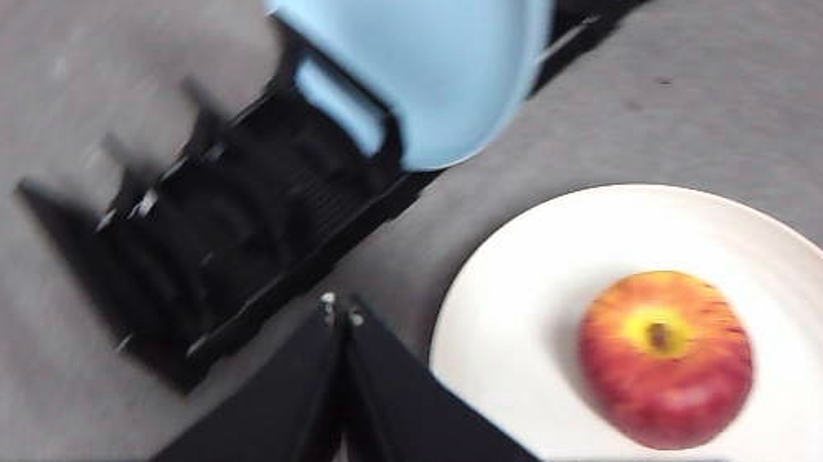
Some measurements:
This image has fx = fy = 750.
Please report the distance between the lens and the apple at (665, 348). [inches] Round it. It's about 12 inches away.
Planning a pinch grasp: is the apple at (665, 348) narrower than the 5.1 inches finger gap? yes
